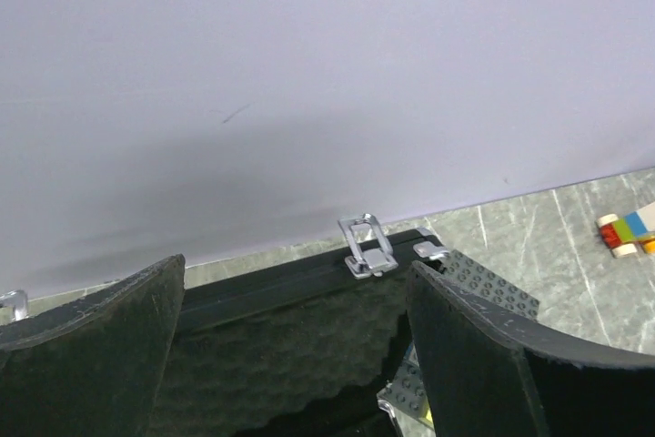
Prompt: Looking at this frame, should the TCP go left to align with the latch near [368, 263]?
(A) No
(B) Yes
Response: A

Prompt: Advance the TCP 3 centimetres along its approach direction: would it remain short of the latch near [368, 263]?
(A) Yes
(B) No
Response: A

